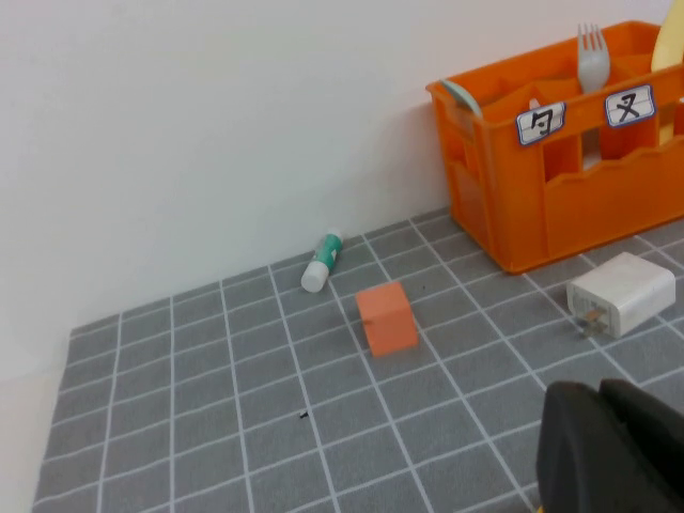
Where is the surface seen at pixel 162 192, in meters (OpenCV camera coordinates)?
(-0.160, -0.066, 0.593)

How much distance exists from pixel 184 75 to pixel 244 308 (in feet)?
0.688

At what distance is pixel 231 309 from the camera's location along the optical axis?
59.8cm

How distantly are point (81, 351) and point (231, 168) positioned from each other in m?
0.219

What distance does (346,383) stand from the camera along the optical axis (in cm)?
47.0

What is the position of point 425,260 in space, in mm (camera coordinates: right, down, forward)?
(79, -4, 583)

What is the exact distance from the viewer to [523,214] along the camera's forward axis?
1.622 ft

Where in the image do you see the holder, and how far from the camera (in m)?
(566, 204), 0.497 m

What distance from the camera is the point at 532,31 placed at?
59.0 cm

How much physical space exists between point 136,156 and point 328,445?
311mm

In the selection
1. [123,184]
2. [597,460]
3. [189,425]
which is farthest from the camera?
[123,184]

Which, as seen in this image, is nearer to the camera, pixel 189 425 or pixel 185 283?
pixel 189 425

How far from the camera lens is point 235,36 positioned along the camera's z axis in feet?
1.770

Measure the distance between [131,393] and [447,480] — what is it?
27.6cm

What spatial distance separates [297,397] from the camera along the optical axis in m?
0.470

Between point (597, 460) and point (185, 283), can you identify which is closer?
point (597, 460)

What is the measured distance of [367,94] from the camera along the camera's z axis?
587 mm

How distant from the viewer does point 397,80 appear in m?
0.587
